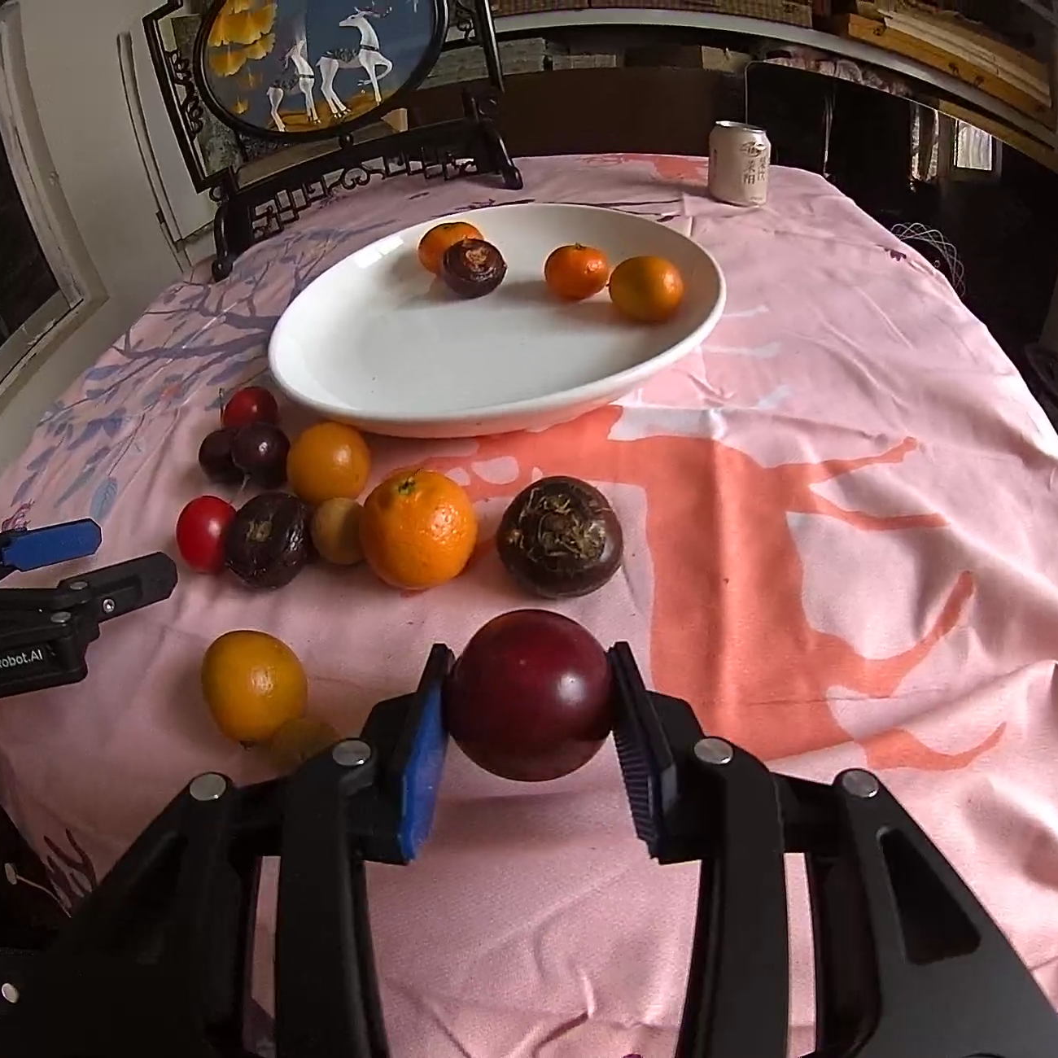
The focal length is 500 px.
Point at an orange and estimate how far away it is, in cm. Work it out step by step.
Location: (417, 523)
Edges: (418, 469), (418, 589)
Span in the image = 589 - 469 = 120 px
True span: about 3.9 cm
Depth = focal length * true span / span in the image = 500 * 3.9 / 120 = 16.2 cm
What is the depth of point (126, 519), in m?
0.22
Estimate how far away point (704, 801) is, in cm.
6.8
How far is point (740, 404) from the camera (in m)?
0.21
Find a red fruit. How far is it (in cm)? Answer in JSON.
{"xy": [530, 706], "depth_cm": 9.5}
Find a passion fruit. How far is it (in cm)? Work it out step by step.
Location: (561, 534)
Edges: (528, 487), (592, 592)
Span in the image = sqrt((592 - 528)^2 + (592 - 487)^2) = 123 px
True span: about 4.0 cm
Depth = focal length * true span / span in the image = 500 * 4.0 / 123 = 16.3 cm
